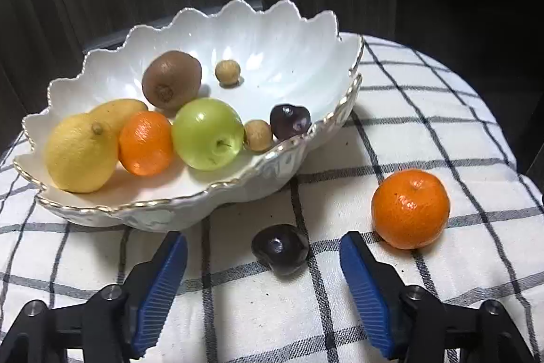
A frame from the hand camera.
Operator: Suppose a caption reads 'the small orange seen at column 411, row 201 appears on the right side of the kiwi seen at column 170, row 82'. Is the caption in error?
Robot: No
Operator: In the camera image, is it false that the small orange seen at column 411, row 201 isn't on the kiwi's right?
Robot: Yes
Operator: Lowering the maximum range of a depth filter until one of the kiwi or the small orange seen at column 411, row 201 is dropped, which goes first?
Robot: The kiwi
